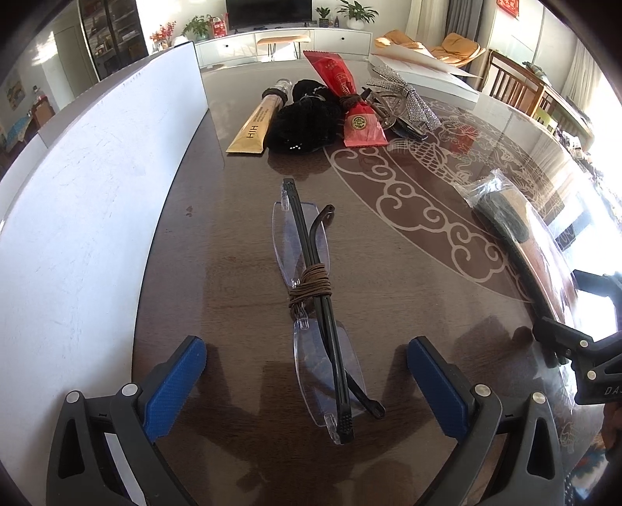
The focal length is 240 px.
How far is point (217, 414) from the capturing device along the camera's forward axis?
98mm

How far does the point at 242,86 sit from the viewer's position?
10.72 inches

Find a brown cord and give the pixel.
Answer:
[311, 282]

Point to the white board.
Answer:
(97, 187)

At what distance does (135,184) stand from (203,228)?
0.06 metres

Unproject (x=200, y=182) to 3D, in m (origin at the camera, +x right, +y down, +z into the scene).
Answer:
(-0.084, -0.070, 0.169)

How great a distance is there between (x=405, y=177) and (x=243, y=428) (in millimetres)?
202

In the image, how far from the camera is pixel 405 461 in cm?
8.5

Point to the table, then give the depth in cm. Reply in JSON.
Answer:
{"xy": [241, 218], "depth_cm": 15.1}

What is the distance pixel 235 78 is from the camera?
30.0 cm

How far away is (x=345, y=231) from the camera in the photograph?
14.6cm

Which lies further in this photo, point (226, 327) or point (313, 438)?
point (226, 327)

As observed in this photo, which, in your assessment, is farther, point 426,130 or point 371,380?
point 426,130

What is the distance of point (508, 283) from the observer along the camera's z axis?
128 mm

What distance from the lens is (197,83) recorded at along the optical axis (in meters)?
0.19

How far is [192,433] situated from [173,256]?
0.11 meters

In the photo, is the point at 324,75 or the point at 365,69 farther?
the point at 365,69

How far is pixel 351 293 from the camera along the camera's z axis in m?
0.13

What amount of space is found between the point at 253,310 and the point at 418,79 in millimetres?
461

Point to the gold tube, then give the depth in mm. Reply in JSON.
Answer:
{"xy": [255, 127], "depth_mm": 188}

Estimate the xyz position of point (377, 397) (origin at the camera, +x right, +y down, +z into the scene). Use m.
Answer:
(0.035, 0.063, 0.102)
